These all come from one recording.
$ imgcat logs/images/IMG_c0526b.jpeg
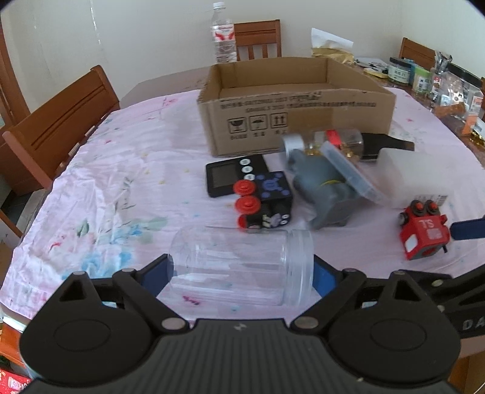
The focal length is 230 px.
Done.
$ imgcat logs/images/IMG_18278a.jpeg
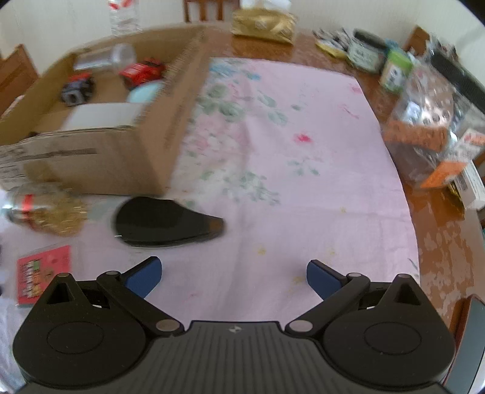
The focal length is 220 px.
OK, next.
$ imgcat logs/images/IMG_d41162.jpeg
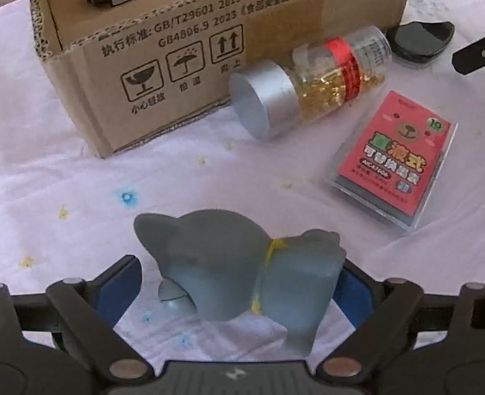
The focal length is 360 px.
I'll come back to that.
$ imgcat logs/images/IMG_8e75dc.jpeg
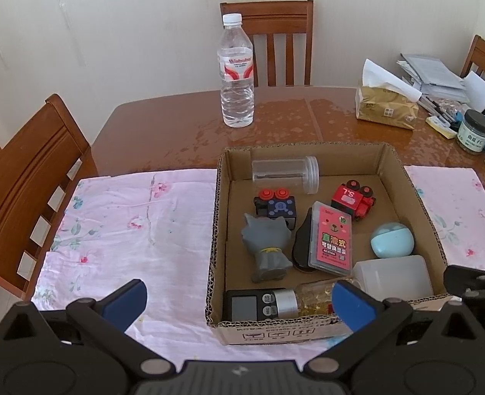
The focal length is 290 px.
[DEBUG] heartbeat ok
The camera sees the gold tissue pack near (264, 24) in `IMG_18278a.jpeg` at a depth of 33.3 centimetres.
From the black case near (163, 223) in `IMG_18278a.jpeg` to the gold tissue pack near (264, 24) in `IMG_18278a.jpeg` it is 42.6 centimetres.
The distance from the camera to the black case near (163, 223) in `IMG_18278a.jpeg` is 15.9 centimetres.
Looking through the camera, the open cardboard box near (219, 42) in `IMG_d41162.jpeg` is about 16.9 centimetres away.
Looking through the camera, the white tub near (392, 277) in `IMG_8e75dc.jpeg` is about 25.7 centimetres away.
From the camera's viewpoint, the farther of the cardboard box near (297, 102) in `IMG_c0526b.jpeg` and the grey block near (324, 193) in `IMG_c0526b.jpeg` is the cardboard box.
